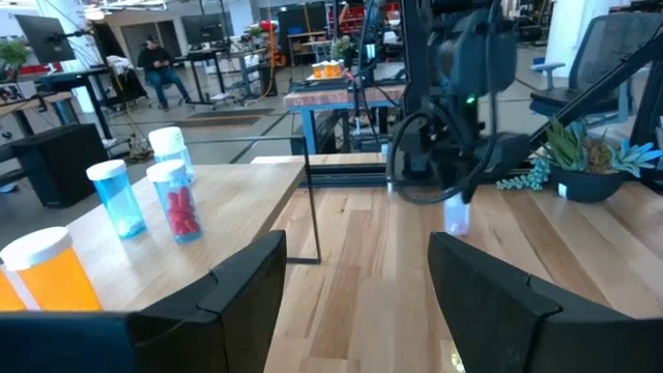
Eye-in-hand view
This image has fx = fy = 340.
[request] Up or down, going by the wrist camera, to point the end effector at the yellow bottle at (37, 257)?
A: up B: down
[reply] B: down
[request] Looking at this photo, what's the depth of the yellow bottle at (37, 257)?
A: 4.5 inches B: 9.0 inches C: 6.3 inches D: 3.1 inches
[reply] C: 6.3 inches
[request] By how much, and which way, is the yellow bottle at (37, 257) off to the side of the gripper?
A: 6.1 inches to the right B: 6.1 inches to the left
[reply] B: 6.1 inches to the left
